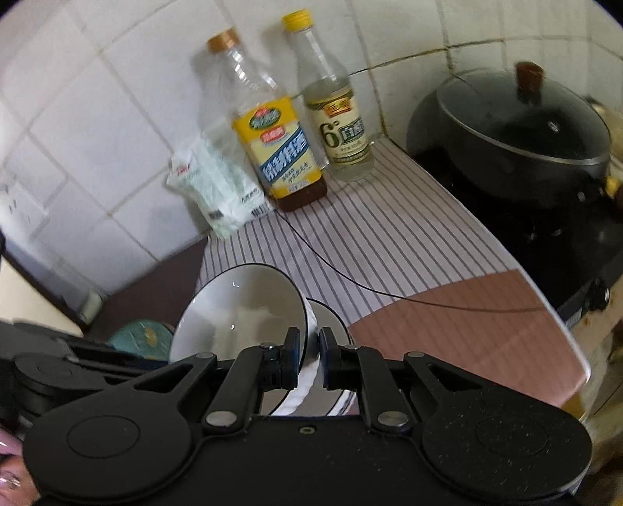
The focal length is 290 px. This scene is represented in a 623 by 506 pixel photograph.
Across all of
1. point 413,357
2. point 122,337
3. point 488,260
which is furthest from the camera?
point 122,337

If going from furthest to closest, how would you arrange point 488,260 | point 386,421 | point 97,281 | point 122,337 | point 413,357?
point 97,281 → point 122,337 → point 488,260 → point 413,357 → point 386,421

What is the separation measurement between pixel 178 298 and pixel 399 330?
29.2cm

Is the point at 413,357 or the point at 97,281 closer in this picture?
the point at 413,357

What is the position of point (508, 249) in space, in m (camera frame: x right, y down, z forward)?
(0.231, -0.023, 0.273)

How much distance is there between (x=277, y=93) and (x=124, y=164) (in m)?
0.23

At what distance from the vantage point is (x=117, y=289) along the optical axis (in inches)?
17.74

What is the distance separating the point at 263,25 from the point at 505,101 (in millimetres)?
352

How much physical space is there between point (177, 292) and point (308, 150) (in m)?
0.27

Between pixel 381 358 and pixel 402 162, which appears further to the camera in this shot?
pixel 402 162

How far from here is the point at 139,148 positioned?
31.3 centimetres

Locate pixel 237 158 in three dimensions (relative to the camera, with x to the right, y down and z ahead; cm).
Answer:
(-9.5, -15.0, 35.7)

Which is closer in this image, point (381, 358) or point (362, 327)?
point (381, 358)

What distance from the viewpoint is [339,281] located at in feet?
0.99

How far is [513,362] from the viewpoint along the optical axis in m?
0.19

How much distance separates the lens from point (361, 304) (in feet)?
0.91

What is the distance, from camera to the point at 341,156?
35.6 centimetres

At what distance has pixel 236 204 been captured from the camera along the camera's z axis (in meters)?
0.37

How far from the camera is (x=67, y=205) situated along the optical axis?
1.036ft

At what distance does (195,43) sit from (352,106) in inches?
8.33

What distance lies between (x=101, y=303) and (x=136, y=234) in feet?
0.55

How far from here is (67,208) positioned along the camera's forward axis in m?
0.32

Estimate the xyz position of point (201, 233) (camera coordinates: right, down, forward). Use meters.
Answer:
(-0.173, -0.059, 0.441)
